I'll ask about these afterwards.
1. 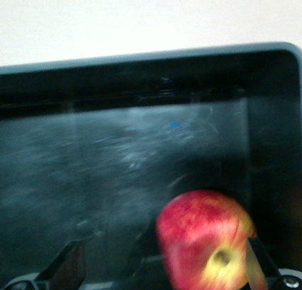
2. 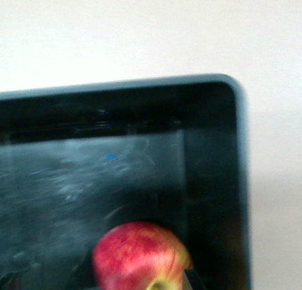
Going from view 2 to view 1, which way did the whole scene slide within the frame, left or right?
Right.
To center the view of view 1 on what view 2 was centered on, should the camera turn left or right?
Right.
